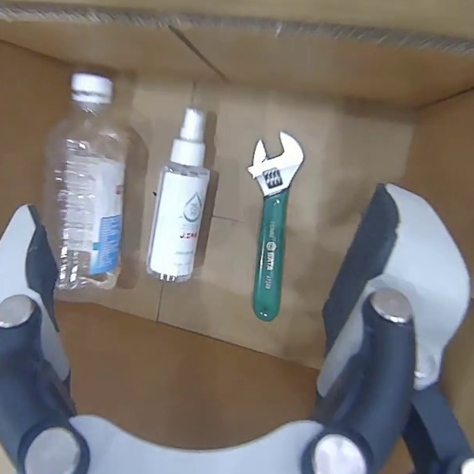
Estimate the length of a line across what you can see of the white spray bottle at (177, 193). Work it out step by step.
Real size ≈ 3.9 cm
Endpoints: (158, 190), (206, 199)
Apparent size = √((206 - 158)² + (199 - 190)²) = 49 px
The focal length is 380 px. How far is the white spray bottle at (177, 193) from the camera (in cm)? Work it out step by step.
Depth = focal length · real size / apparent size = 380 · 3.9 / 49 = 30.2 cm
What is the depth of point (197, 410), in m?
0.254
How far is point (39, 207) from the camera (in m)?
0.317
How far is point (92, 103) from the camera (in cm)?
29.5
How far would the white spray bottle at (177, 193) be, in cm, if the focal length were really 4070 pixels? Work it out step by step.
Depth = focal length · real size / apparent size = 4070 · 3.9 / 49 = 323.9 cm
